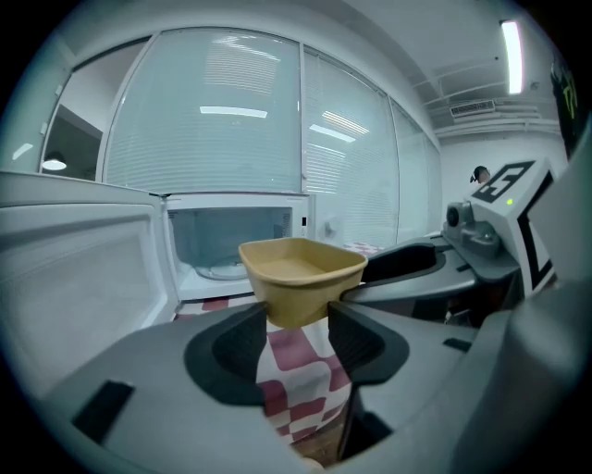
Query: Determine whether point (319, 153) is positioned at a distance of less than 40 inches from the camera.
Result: yes
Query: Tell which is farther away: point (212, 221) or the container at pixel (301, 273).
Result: point (212, 221)
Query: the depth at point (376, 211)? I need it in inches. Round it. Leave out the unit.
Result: 42
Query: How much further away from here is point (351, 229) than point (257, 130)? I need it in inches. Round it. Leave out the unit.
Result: 14
